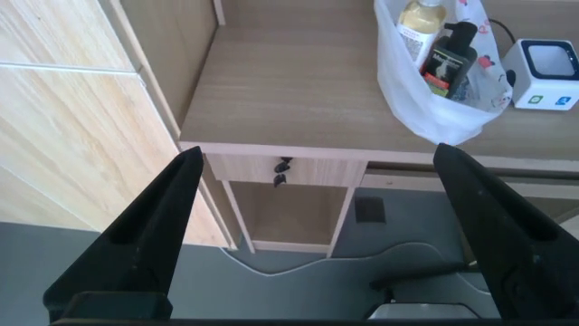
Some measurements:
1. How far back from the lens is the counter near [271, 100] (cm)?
52.8
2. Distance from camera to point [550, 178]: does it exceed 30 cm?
Yep.
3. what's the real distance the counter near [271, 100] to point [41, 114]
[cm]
38.4
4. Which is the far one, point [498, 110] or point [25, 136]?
point [25, 136]
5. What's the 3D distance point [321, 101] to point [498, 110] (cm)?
26.8
